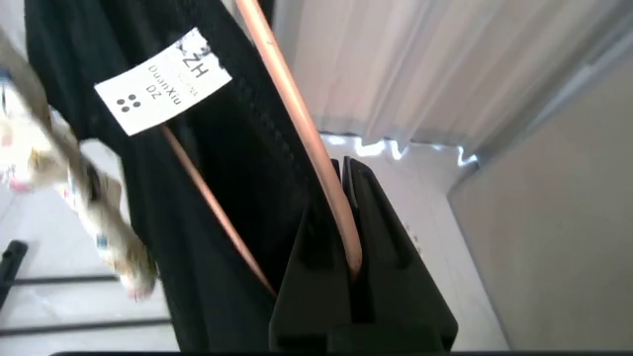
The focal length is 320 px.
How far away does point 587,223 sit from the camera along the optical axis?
944mm

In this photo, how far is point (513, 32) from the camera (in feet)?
3.762

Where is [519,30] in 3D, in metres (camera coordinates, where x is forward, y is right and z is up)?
(1.145, 0.750, 0.533)

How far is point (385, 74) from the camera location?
50.45 inches

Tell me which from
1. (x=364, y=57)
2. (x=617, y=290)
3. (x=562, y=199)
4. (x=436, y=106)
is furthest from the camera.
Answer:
(x=436, y=106)

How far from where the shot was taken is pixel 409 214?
4.662 feet

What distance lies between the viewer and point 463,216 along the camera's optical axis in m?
1.425

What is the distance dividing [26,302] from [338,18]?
1.309m

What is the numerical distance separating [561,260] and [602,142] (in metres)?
0.378

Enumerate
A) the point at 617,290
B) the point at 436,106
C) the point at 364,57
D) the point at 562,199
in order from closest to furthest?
the point at 617,290 < the point at 562,199 < the point at 364,57 < the point at 436,106

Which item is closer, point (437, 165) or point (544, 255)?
point (544, 255)

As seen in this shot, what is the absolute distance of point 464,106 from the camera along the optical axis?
1456mm

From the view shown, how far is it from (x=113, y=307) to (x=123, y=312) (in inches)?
1.45

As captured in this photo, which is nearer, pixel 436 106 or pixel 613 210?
pixel 613 210

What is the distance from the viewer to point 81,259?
1.043 metres

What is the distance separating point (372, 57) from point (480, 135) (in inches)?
29.96

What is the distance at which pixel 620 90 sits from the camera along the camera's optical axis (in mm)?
886

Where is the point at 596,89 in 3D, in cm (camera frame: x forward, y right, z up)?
(94.2, 84.9, 26.3)

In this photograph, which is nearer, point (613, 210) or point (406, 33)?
point (613, 210)

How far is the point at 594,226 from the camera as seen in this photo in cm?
92.4

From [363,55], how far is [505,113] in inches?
29.69

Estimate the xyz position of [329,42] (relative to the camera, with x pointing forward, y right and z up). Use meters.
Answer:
(1.142, 0.063, 0.483)

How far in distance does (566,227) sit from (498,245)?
0.266m
